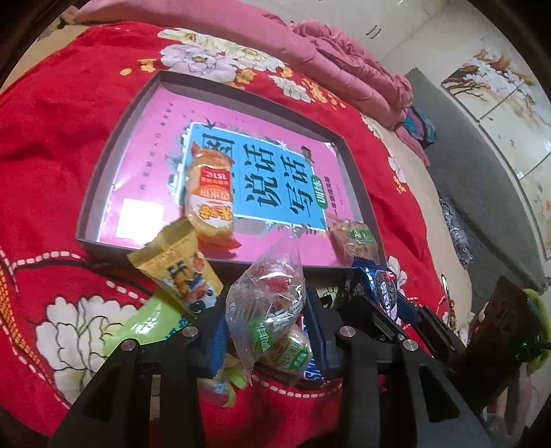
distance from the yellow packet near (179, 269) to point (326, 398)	17.5 cm
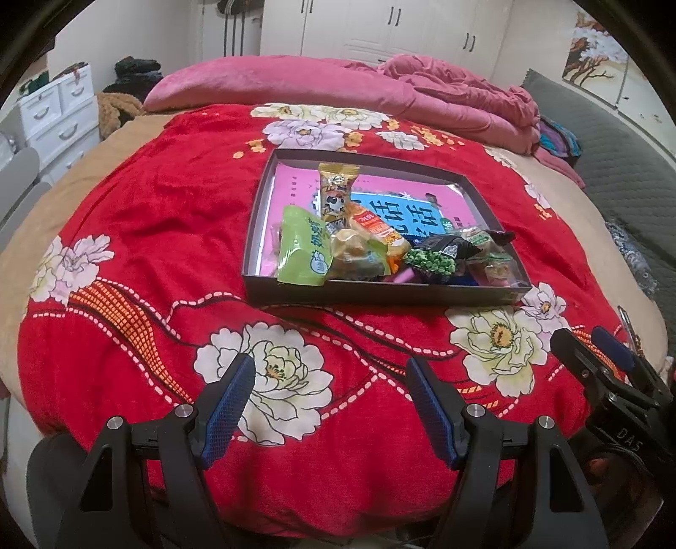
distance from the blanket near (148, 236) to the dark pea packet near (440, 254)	30.9 cm
